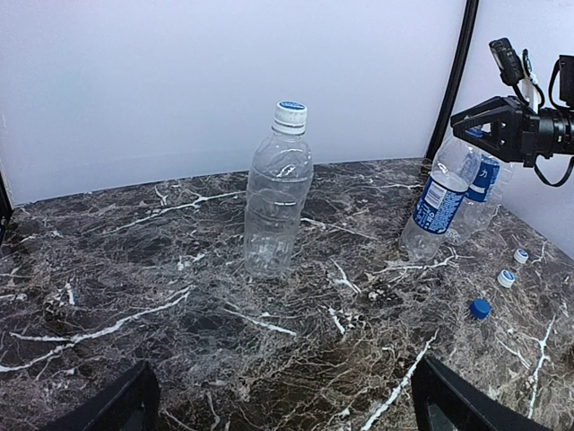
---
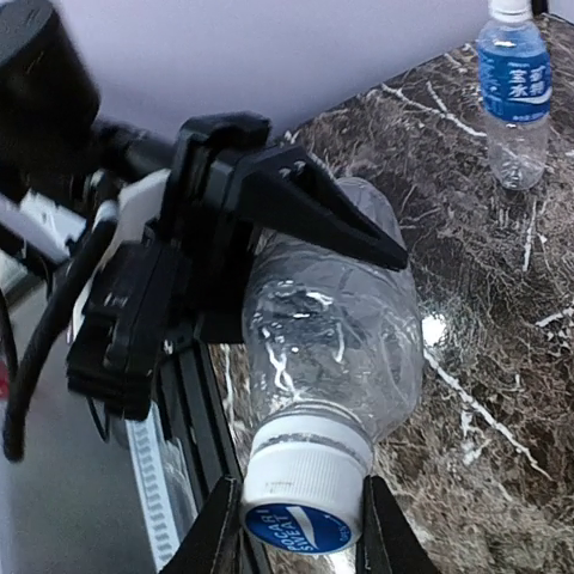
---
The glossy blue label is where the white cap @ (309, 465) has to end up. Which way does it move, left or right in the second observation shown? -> right
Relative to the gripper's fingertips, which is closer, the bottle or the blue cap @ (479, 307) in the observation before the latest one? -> the bottle
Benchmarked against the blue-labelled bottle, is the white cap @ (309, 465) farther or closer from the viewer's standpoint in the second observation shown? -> closer
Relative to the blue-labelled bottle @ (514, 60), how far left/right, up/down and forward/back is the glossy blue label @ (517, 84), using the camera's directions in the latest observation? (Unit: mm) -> right by 7 mm, down by 13 mm, forward by 15 mm
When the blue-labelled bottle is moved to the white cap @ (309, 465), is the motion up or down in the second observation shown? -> down
